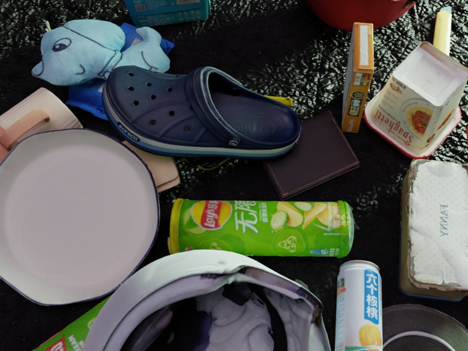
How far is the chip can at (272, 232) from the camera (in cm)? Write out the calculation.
Edges: (170, 225), (354, 229)
Physical size across the view ≈ 22.7 cm
Size in the image = √((354 - 170)² + (229 - 225)²) = 184 px
Focal length ≈ 510 px
Distance from the camera = focal length × physical size / size in the image = 510 × 22.7 / 184 = 62.9 cm
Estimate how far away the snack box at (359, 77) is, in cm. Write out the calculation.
Edges: (366, 23), (350, 132)
Physical size across the view ≈ 14.8 cm
Size in the image = √((366 - 350)² + (132 - 23)²) = 110 px
Distance from the camera = focal length × physical size / size in the image = 510 × 14.8 / 110 = 68.6 cm
